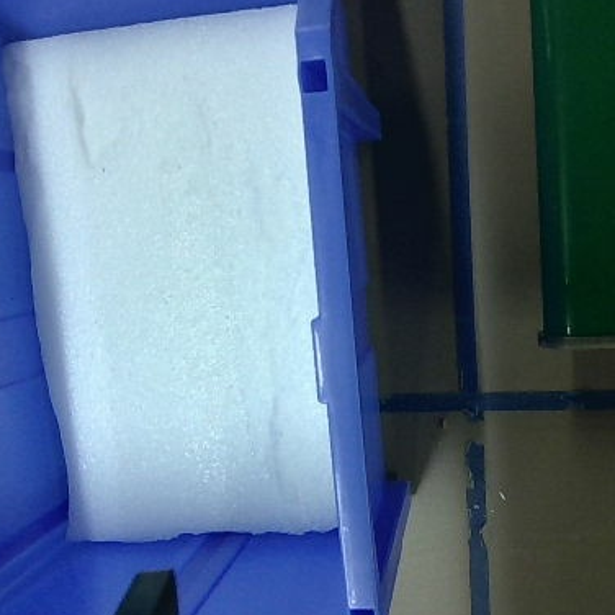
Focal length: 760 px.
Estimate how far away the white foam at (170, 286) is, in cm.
37.9
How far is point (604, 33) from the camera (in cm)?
29.6
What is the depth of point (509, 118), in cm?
36.9
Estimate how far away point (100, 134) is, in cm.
37.4
